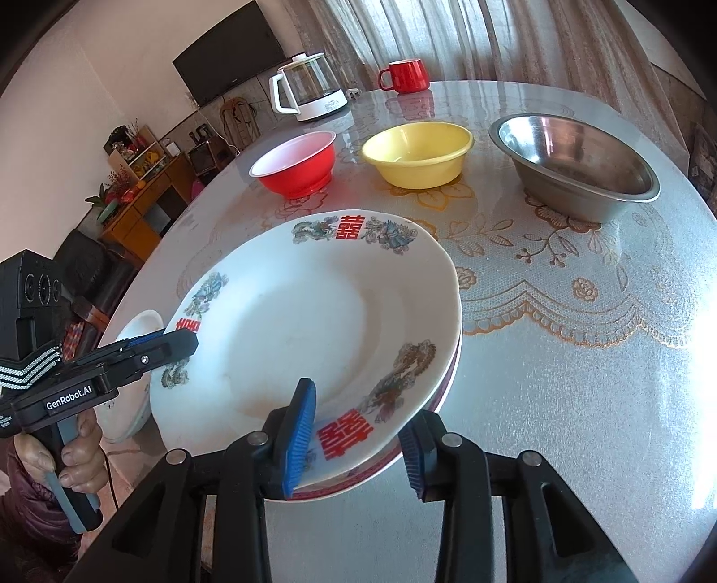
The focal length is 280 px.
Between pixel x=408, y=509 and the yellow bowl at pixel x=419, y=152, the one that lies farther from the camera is the yellow bowl at pixel x=419, y=152.
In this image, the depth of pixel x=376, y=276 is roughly 17.1 cm.
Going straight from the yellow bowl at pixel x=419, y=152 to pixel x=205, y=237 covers 31.4 cm.
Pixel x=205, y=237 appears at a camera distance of 35.4 cm.
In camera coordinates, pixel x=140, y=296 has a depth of 34.7 cm.
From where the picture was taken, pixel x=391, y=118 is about 40.1 cm away.
